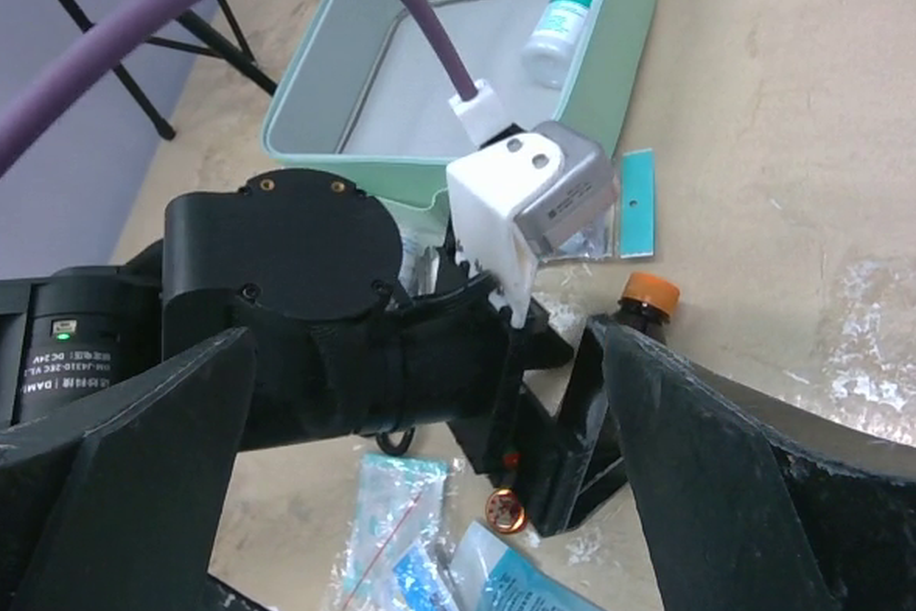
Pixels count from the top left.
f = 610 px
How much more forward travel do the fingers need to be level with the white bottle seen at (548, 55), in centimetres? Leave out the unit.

28.8

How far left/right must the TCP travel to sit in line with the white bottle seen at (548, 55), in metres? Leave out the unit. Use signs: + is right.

0.079

